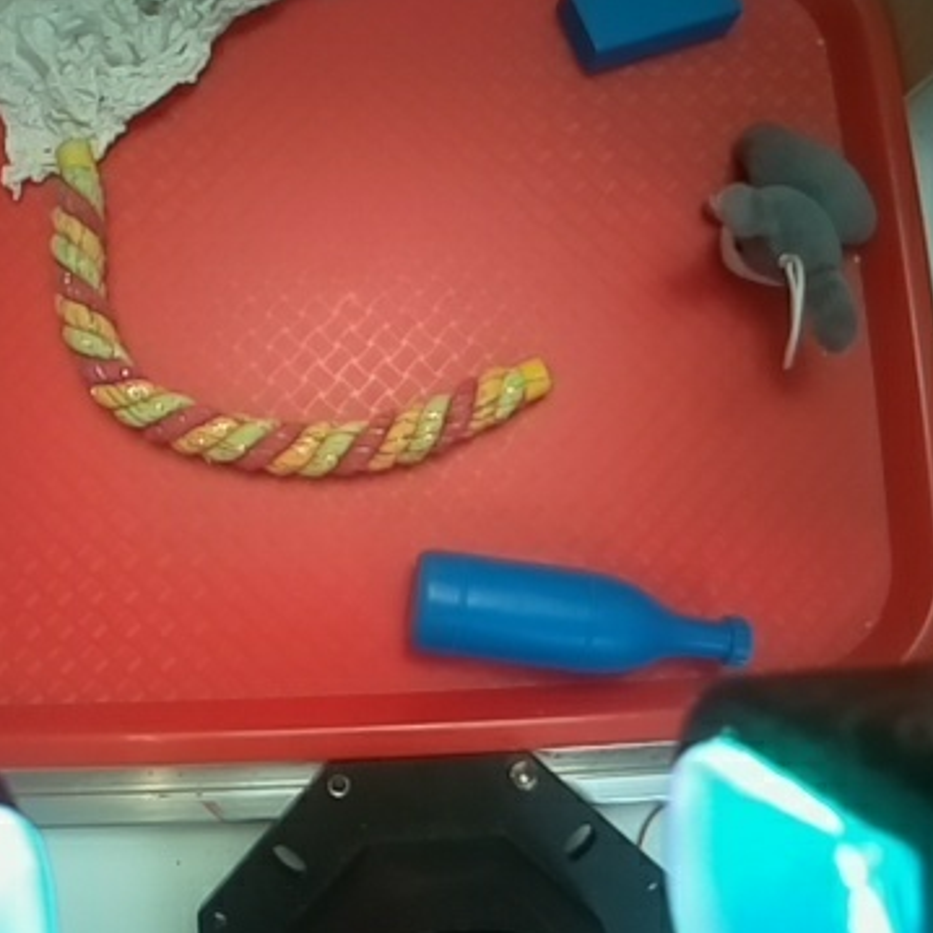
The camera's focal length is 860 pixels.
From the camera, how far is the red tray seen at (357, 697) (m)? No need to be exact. 0.29 meters
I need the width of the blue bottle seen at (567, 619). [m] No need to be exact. 0.03 meters
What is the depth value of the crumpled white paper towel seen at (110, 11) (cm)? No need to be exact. 30 centimeters
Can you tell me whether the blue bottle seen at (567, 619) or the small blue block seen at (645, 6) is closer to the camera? The blue bottle
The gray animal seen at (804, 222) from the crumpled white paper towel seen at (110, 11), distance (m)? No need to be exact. 0.26 meters
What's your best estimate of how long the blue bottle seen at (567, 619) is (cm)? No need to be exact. 11 centimeters
